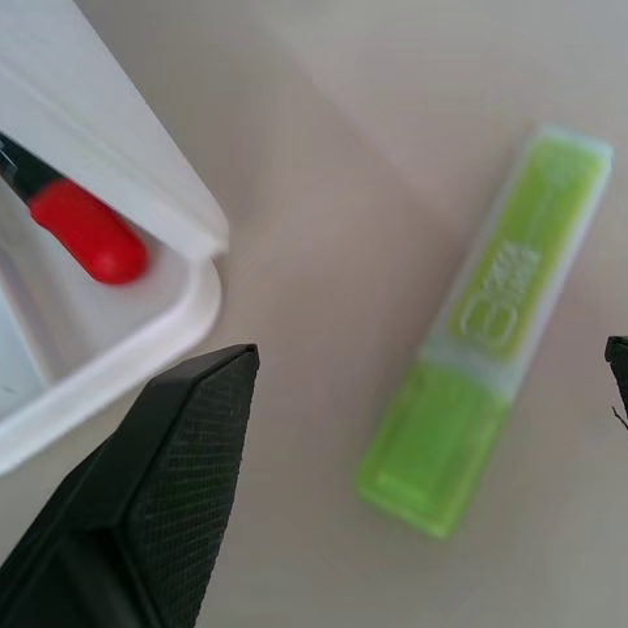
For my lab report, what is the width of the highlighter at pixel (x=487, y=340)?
3.0cm
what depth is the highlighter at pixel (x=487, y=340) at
14.9cm
